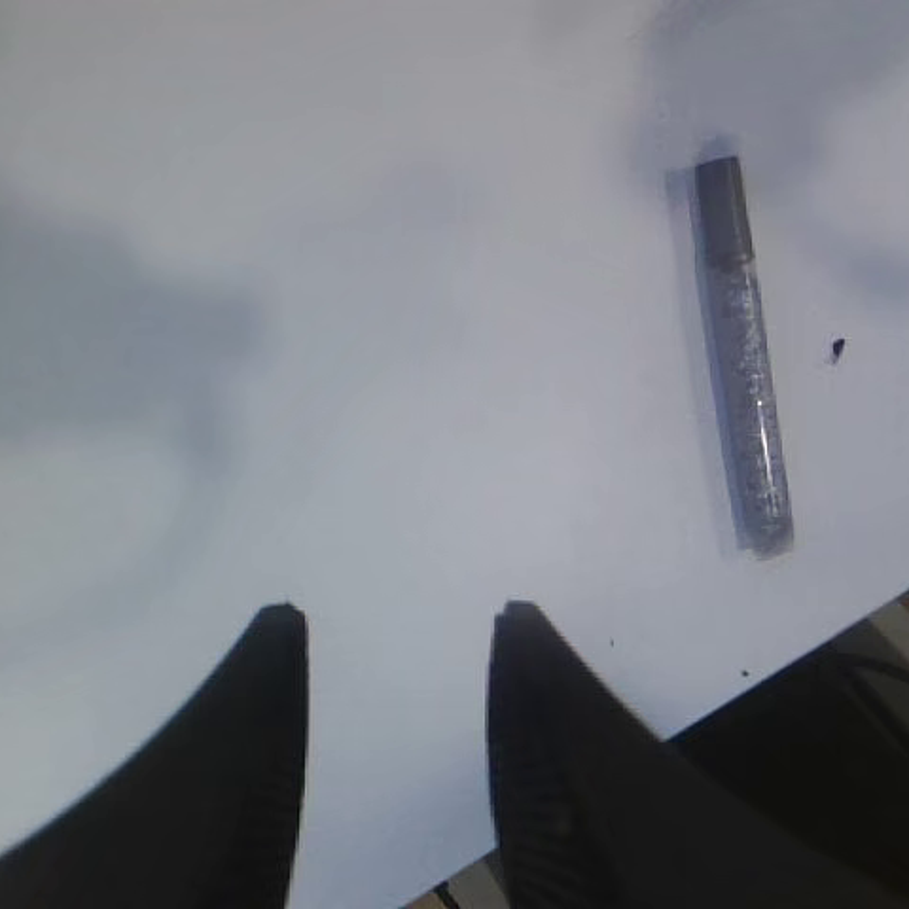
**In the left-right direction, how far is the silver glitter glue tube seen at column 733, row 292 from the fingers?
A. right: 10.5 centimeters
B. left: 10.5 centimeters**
A. right: 10.5 centimeters

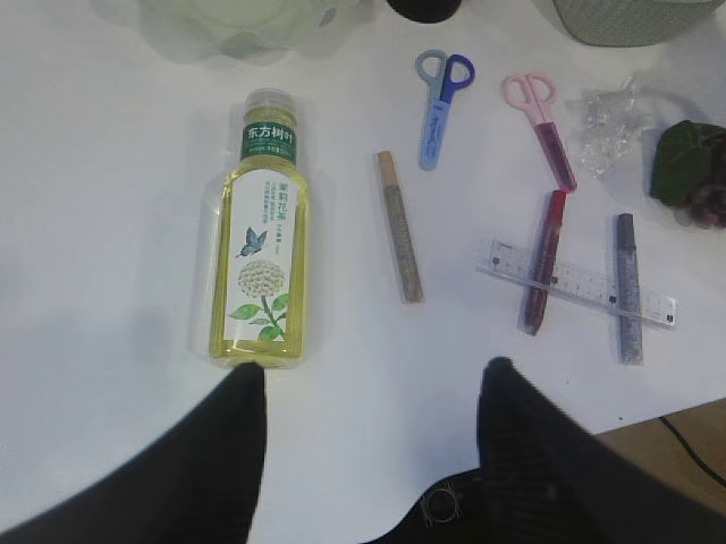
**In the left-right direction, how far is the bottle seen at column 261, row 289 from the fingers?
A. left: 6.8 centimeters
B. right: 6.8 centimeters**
A. left: 6.8 centimeters

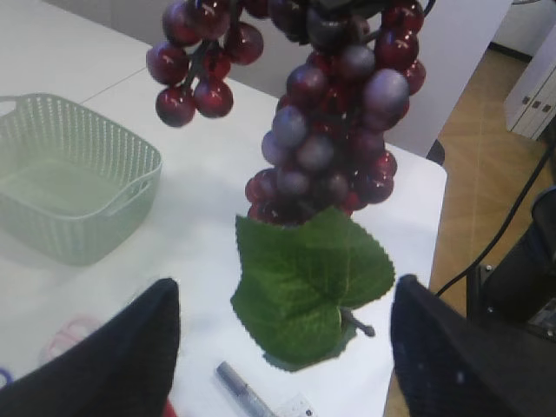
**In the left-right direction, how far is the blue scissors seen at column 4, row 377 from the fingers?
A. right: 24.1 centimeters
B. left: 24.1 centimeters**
B. left: 24.1 centimeters

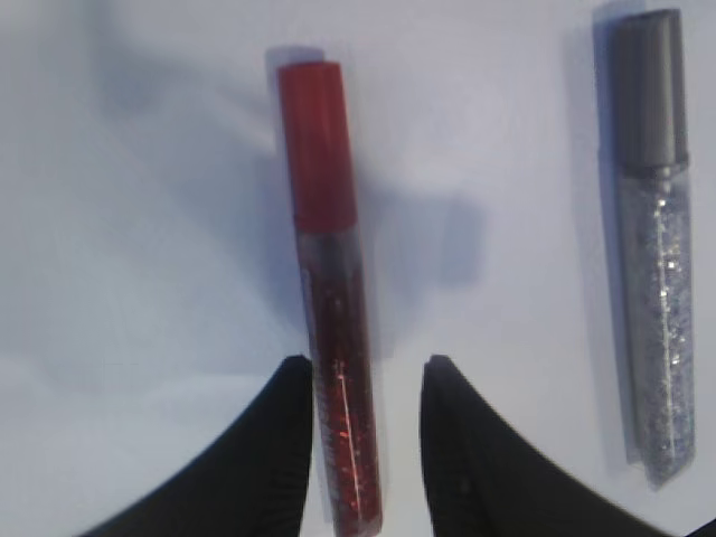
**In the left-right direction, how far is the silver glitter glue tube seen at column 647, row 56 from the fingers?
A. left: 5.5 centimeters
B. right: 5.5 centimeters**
B. right: 5.5 centimeters

